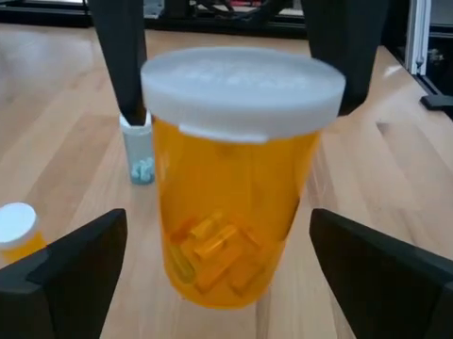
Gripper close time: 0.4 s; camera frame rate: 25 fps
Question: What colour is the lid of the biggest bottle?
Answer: The lid of the biggest bottle is white.

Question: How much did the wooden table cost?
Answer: I can't tell the table's price from a photo.

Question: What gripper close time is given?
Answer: 0.4 s

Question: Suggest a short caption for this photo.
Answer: Pill bottles on a wooden table

